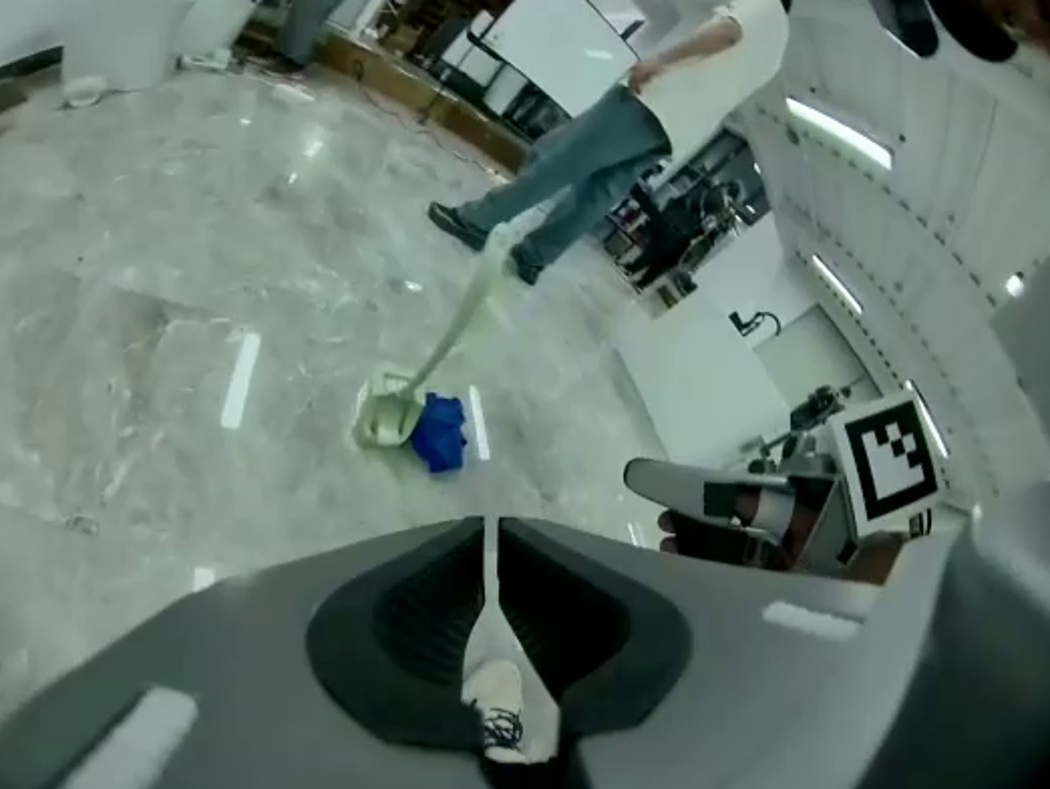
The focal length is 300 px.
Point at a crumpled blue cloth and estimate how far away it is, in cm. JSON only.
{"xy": [439, 435], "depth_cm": 53.0}
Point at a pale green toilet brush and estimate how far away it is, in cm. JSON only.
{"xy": [389, 411], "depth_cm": 48.9}
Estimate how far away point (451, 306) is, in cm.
87.7
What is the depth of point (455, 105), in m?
2.251
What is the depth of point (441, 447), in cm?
52.7
